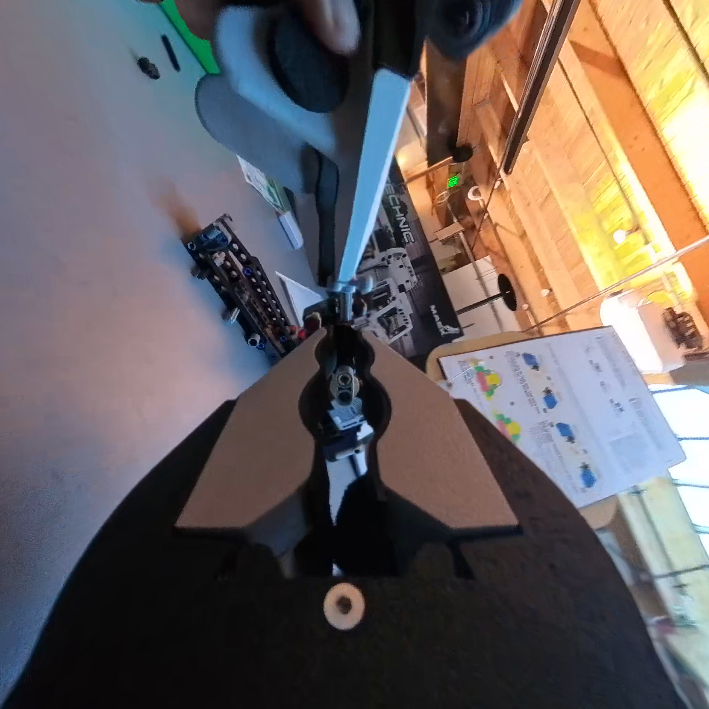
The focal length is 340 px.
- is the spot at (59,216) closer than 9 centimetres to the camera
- no
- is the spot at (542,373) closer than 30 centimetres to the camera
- no
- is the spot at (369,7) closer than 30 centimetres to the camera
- yes
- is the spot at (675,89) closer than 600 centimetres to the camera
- yes
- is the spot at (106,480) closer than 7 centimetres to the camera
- no
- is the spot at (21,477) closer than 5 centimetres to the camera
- no
